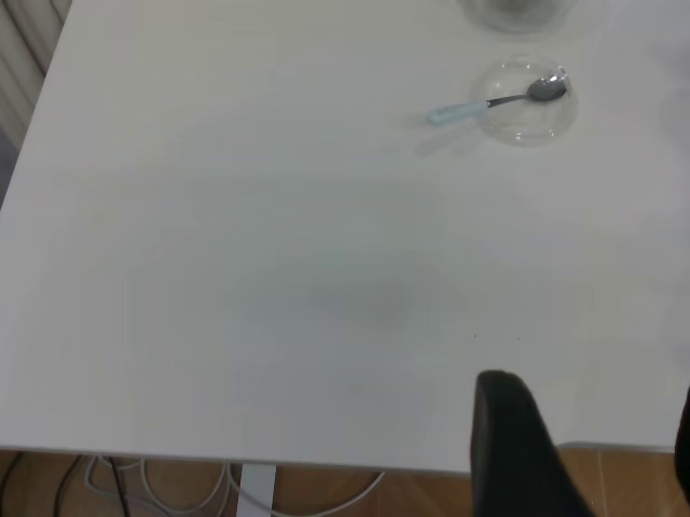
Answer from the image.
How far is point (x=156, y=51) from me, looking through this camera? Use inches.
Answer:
Around 23.7 inches.
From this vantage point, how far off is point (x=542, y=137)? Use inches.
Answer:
Around 21.9 inches.
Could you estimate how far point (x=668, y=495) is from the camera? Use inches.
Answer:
Around 44.1 inches.
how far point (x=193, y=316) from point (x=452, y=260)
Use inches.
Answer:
Around 7.9 inches.
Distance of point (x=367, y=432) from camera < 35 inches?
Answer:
Yes.
